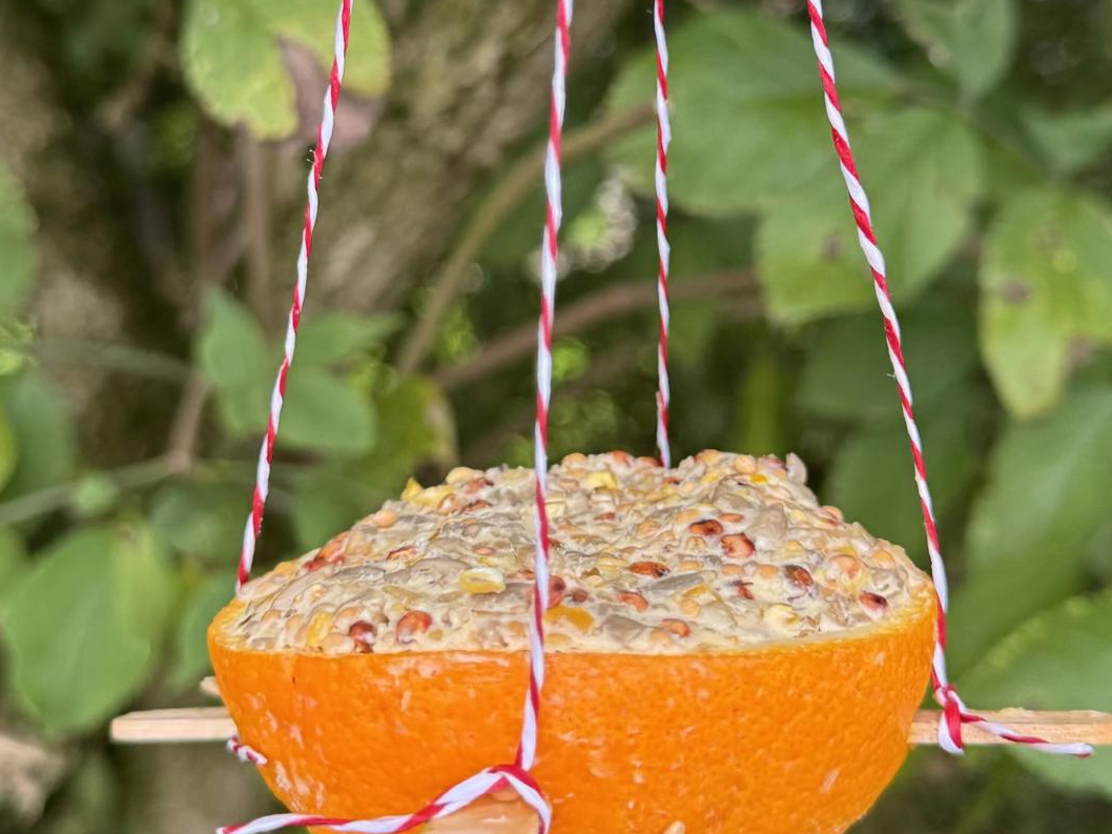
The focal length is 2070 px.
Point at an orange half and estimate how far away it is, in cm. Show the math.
Pixel: (608, 763)
Endpoints: (239, 729), (897, 763)
Apparent size = √((897 − 239)² + (763 − 729)²) = 659 px
Real size ≈ 6.7 cm
Depth = focal length × real size ÷ apparent size = 2070 × 6.7 ÷ 659 = 21.0 cm
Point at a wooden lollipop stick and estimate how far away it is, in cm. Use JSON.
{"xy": [918, 734], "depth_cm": 23.7}
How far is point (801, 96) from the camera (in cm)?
37.1
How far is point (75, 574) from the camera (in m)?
0.34
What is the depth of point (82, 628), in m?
0.34
